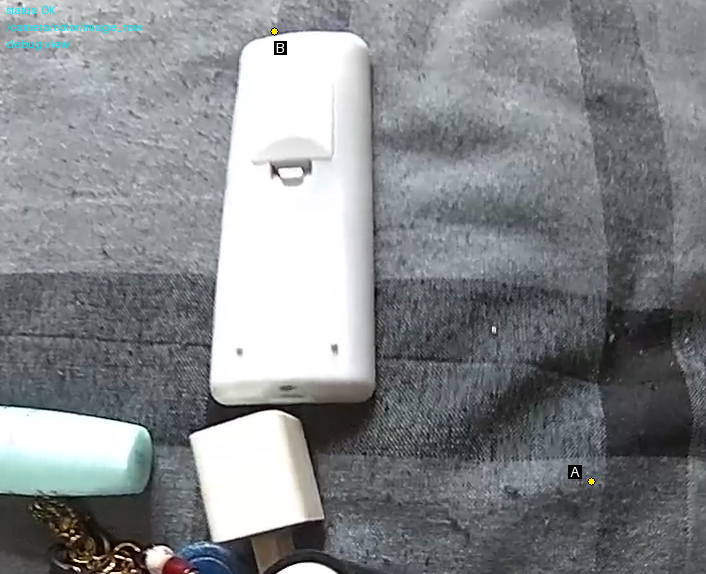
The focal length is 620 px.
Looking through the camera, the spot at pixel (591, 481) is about 15.2 cm away.
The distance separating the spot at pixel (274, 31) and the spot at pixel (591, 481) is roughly 19.3 cm.
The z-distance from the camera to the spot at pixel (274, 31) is 22.7 cm.
